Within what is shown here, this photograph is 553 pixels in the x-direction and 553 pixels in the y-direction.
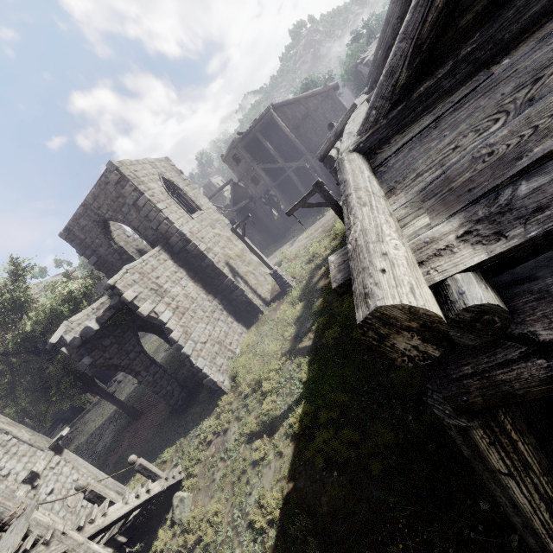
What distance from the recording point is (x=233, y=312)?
16547 millimetres

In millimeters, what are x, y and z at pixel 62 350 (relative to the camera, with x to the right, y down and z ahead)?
(-8991, 3106, 11625)

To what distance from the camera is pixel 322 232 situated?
21484 millimetres

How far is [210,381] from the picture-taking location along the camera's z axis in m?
12.2

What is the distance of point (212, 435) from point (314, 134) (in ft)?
90.5

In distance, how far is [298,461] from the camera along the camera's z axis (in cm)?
739

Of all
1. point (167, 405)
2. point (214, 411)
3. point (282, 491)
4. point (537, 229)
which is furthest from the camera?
point (167, 405)

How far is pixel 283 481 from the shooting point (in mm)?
7254

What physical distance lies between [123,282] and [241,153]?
21.2 meters

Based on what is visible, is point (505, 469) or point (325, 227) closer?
point (505, 469)

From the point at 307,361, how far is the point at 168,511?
6.97 m

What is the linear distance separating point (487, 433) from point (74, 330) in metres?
14.8

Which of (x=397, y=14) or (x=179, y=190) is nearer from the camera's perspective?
(x=397, y=14)

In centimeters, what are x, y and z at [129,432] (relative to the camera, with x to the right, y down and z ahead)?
(-867, 917, 1627)

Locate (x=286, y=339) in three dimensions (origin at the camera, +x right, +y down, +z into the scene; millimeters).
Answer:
(479, 3020, 13328)

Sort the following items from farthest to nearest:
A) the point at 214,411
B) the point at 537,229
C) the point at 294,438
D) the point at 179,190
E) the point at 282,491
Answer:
the point at 179,190 > the point at 214,411 > the point at 294,438 > the point at 282,491 > the point at 537,229

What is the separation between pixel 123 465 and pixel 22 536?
9.13 meters

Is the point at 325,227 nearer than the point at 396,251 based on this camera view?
No

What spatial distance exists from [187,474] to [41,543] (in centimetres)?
541

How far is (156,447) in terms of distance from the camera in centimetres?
1277

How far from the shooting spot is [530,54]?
1967mm

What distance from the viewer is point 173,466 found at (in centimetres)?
1112

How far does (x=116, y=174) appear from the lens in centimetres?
1417
